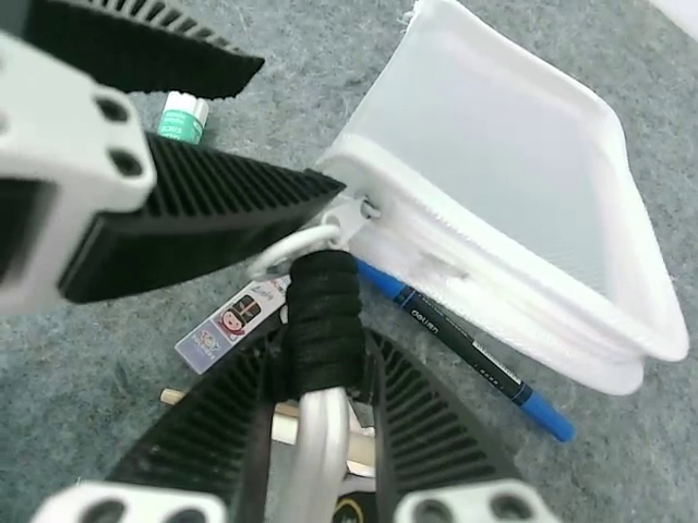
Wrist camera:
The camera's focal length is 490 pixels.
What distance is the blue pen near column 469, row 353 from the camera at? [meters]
Estimated at 0.234 meters.
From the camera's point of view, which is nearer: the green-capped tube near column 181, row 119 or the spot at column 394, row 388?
The spot at column 394, row 388 is closer to the camera.
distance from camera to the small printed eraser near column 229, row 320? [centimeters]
21.7 centimeters or so.
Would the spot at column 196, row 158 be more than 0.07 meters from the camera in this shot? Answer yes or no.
Yes.
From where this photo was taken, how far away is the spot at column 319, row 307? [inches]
Roughly 4.7 inches from the viewpoint.
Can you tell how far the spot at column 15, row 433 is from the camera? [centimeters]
I'd say 19.3 centimeters.
